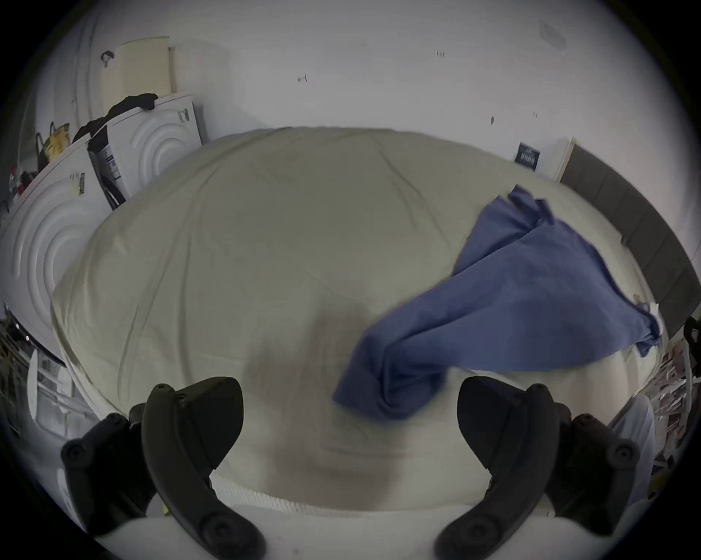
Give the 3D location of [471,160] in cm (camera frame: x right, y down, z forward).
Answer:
(39.5, -39.3, 53.3)

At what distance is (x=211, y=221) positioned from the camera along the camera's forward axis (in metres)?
0.268

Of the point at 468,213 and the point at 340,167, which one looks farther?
the point at 340,167

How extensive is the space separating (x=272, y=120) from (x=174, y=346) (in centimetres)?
116.5

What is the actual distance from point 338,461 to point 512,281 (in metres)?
0.246

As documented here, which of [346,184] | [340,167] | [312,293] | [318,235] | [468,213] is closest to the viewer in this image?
[312,293]

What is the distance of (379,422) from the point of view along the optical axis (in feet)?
0.409

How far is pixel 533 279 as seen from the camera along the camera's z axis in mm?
194

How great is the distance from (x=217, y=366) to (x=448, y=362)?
0.629 ft

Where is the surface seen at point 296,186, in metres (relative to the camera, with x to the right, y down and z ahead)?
(-0.095, -0.163, 0.328)

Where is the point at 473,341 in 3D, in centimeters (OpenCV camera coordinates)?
(10.7, 5.3, 15.6)

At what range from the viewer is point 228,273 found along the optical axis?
0.206m

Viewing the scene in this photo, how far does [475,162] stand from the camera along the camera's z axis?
534mm

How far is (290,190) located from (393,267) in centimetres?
22.8

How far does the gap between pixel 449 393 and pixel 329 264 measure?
0.167m

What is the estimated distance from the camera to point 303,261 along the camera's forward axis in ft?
0.713

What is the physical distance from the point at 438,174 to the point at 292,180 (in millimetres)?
309

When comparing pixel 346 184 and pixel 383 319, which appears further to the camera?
pixel 346 184

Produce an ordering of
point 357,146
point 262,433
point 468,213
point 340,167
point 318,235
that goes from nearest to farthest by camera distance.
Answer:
point 262,433 < point 318,235 < point 468,213 < point 340,167 < point 357,146

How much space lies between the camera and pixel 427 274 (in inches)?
8.33

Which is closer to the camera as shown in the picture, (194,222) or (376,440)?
(376,440)

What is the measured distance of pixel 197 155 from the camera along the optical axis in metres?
0.557

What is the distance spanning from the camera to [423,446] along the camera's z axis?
0.367 feet
